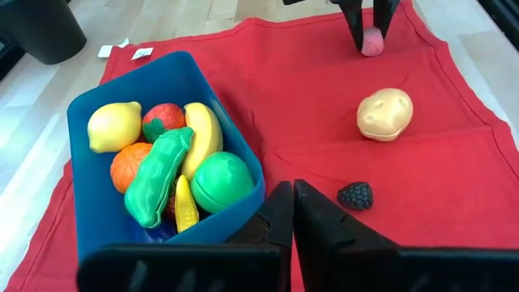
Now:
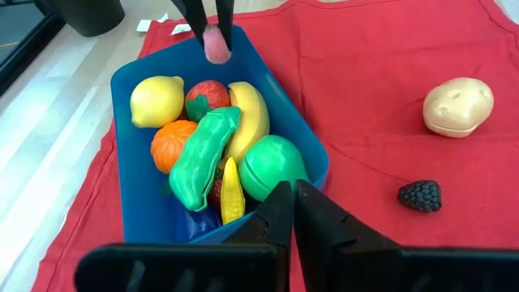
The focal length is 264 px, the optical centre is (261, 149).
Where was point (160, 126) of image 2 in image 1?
[119, 150]
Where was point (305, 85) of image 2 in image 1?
[256, 102]
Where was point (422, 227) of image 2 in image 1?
hidden
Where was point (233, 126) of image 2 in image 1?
[185, 145]
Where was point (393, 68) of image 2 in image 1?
[334, 82]
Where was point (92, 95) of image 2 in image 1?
[55, 122]
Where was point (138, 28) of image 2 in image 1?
[99, 54]
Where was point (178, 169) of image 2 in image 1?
[133, 190]
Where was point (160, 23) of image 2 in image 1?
[121, 49]
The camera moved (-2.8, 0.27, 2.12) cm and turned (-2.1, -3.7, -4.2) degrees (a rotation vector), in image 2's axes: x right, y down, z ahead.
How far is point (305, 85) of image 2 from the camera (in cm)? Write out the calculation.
Same point in image 1: (256, 102)
Lens distortion: small
With the camera's turn undone = (256, 102) rotated by (2.1, 3.7, 4.2) degrees = (277, 92)
Disparity in x = 277 − 305 = -28 px
Pixels from centre = 277 − 261 = 16 px
Depth = (focal length × move right − pixels from centre × move ahead) / disparity = (264 × (-2.8) − 16 × 2.12) / (-28) = (-739.2 − 33.92) / (-28) = -773.12 / (-28) = 27.6 cm
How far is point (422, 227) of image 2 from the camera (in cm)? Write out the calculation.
Same point in image 1: hidden, so can't triangulate
Estimated depth ≈ 18.4 cm
